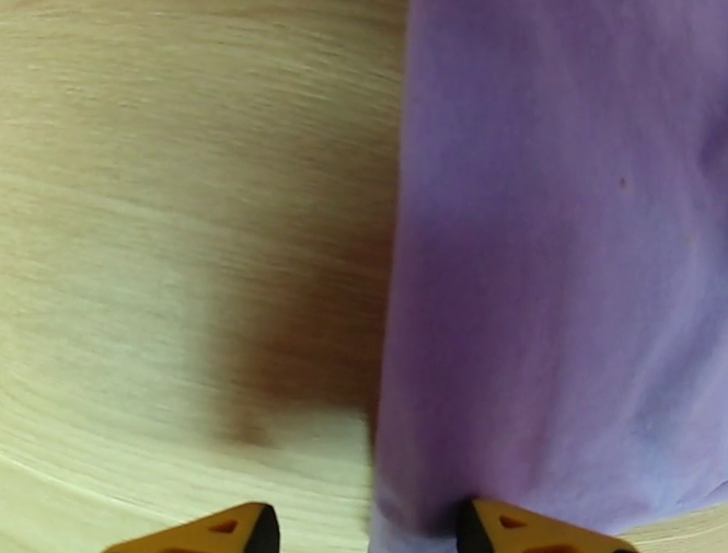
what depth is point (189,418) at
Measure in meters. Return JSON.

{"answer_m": 0.102}

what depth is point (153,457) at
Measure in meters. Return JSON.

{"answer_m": 0.104}

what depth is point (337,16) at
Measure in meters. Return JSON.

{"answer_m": 0.081}

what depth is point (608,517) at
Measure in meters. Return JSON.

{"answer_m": 0.123}

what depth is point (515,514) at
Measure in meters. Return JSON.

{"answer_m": 0.076}

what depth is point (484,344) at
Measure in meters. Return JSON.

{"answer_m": 0.098}

